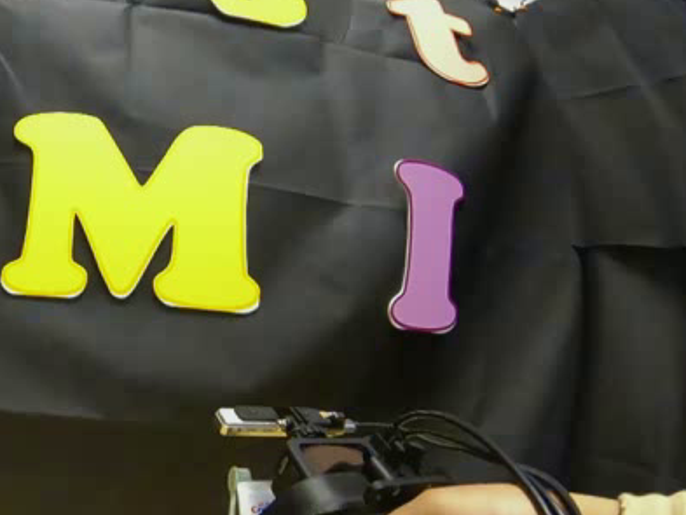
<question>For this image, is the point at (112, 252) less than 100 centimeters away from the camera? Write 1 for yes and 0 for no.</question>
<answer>1</answer>
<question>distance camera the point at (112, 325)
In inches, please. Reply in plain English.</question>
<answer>The depth of the point at (112, 325) is 26 inches.</answer>
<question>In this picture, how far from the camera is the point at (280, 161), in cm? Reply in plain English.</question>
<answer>The point at (280, 161) is at a depth of 86 centimeters.</answer>
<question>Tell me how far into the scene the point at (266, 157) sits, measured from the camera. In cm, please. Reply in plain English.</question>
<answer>The camera sees the point at (266, 157) at a depth of 85 centimeters.</answer>
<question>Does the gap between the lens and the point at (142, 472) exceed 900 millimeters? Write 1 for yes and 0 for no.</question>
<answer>0</answer>
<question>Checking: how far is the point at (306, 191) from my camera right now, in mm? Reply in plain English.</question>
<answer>In camera coordinates, the point at (306, 191) has a depth of 868 millimeters.</answer>
